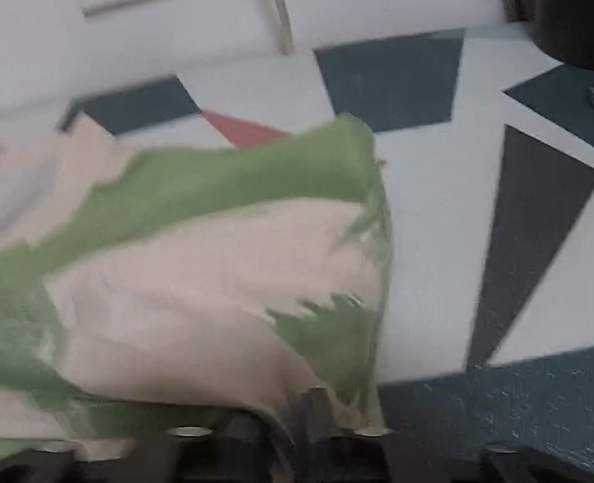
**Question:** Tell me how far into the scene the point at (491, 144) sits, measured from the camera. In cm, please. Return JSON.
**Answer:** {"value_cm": 31.1}

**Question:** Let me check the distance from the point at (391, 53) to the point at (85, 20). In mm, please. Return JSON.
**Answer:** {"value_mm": 216}

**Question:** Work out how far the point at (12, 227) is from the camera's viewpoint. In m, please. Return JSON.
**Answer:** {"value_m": 0.322}

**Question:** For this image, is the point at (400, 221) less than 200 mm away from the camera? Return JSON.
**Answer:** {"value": false}

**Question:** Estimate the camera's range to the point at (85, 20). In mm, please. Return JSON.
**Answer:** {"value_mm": 403}

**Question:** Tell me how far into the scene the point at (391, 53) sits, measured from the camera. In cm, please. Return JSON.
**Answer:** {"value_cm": 40.0}

